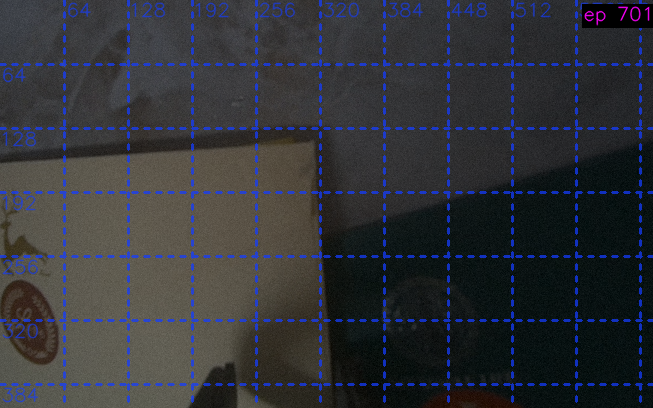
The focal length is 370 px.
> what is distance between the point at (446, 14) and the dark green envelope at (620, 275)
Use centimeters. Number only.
5.7
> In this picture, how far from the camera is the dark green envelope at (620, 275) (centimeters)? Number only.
7.8
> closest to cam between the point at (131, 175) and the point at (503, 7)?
point at (503, 7)
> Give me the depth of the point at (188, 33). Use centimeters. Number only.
8.6
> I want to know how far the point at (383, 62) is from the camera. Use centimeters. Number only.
7.8
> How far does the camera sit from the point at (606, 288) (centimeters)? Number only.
7.9
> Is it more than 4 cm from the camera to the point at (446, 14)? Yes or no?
Yes
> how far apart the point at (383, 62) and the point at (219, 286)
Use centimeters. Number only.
6.5
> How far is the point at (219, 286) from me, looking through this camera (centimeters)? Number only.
9.6
